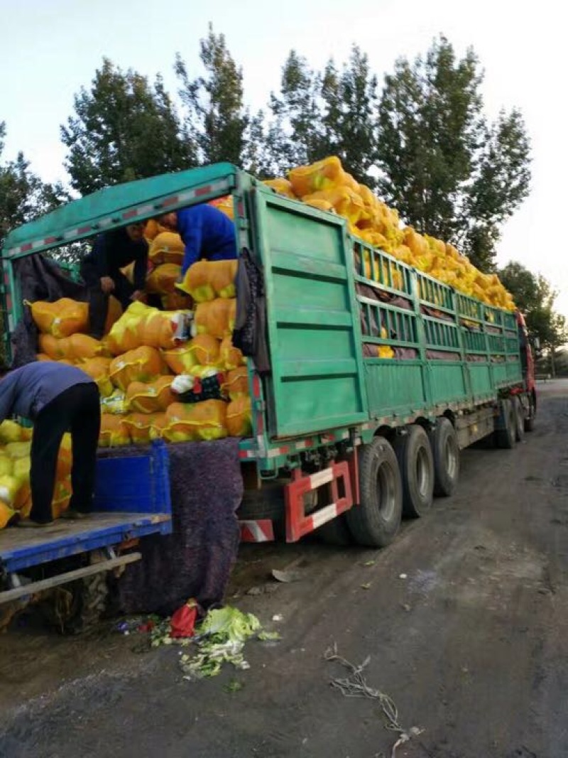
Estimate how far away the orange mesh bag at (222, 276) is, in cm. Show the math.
Edges: (223, 260), (223, 298)
Actual span ≈ 26.6 cm
Span in the image = 298 - 260 = 38 px
Focal length ≈ 580 px
Depth = focal length * actual span / span in the image = 580 * 26.6 / 38 = 406.0 cm
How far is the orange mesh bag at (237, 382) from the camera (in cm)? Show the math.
Edges: (245, 366), (228, 399)
Actual span ≈ 24.6 cm
Span in the image = sqrt((245 - 228)^2 + (399 - 366)^2) = 37 px
Depth = focal length * actual span / span in the image = 580 * 24.6 / 37 = 385.6 cm
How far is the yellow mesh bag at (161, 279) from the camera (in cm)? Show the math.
Edges: (147, 279), (180, 279)
Actual span ≈ 28.4 cm
Span in the image = 180 - 147 = 33 px
Depth = focal length * actual span / span in the image = 580 * 28.4 / 33 = 499.2 cm
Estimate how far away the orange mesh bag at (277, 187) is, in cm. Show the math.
Edges: (262, 182), (295, 196)
Actual span ≈ 34.0 cm
Span in the image = sqrt((295 - 262)^2 + (196 - 182)^2) = 36 px
Depth = focal length * actual span / span in the image = 580 * 34.0 / 36 = 547.8 cm
